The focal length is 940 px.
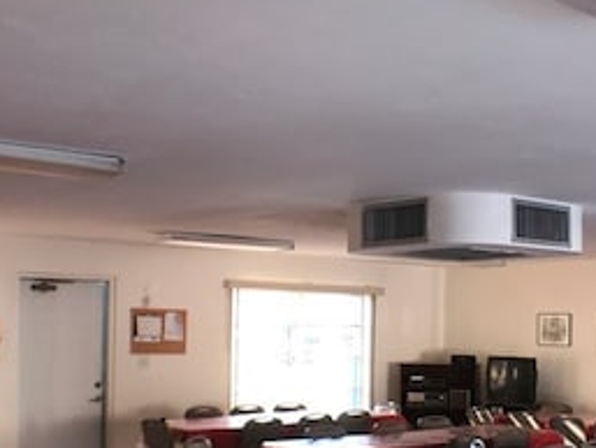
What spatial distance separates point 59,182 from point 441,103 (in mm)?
3018

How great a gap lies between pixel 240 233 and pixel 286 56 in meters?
5.70

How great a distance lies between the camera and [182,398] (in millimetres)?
10297

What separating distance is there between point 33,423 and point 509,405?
17.0ft

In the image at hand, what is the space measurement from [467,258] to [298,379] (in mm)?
5027

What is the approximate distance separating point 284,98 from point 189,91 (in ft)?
1.10

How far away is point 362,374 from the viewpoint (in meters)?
11.7

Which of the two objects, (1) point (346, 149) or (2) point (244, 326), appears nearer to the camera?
(1) point (346, 149)

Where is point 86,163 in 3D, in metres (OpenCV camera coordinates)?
(-1.00, -0.28, 4.86)

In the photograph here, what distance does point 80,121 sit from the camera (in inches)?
161

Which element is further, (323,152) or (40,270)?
(40,270)

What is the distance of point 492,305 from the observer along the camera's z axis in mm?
11811

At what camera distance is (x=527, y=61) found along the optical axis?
2913mm

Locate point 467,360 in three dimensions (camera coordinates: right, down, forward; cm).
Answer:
(210, 170, 1145)

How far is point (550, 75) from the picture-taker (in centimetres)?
304

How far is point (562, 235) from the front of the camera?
19.7 feet

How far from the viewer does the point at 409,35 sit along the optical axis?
2.75 metres

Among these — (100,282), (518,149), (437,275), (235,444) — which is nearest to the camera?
(518,149)

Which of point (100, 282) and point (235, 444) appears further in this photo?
point (100, 282)

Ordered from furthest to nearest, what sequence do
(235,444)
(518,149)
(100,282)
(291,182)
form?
(100,282) → (235,444) → (291,182) → (518,149)

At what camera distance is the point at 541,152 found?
4317 mm

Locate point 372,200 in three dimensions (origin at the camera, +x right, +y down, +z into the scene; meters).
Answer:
(0.48, -0.15, 6.09)

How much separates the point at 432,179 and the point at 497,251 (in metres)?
1.01
